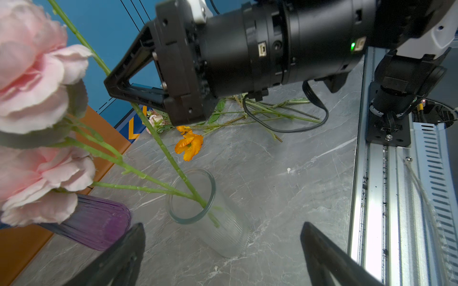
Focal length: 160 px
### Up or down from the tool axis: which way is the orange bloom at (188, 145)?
The gripper should go down.

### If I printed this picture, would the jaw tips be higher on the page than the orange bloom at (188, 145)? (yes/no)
No.

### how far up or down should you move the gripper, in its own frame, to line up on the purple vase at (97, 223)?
Go 24.0cm down.

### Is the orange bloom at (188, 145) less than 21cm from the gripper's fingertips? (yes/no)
no

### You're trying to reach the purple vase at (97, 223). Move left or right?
I'm going with left.

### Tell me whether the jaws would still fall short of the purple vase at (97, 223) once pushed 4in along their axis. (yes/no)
yes

